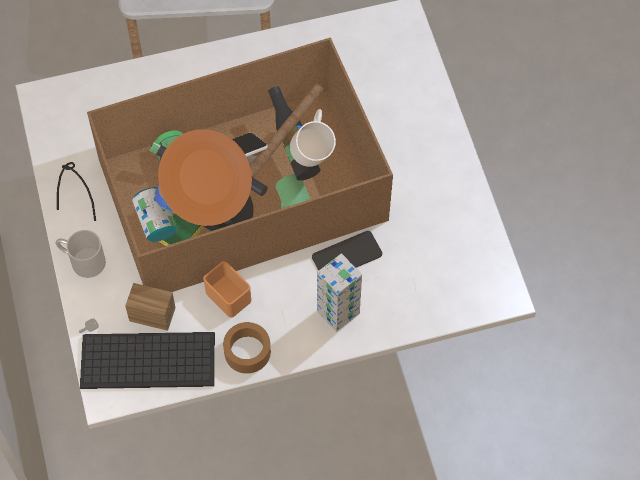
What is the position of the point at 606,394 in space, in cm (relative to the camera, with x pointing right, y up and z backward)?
(79.7, -43.0, -417.5)

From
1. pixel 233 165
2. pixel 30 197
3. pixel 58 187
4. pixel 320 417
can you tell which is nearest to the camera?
pixel 233 165

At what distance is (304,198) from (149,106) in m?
0.424

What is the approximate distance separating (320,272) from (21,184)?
4.945 ft

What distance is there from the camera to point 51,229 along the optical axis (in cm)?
356.5

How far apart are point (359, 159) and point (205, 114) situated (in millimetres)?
389

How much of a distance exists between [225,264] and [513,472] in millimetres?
1123

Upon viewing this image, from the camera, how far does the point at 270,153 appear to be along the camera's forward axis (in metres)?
3.472

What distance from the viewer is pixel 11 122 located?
4.576m

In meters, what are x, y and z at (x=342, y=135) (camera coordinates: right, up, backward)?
(0.055, 0.256, -3.684)

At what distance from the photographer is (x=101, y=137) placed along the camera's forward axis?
140.18 inches

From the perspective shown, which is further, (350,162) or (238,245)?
(350,162)

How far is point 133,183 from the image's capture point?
362.0cm

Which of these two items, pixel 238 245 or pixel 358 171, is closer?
pixel 238 245

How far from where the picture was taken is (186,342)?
3417mm

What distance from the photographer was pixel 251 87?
3608 millimetres

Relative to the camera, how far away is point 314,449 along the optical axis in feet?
13.447
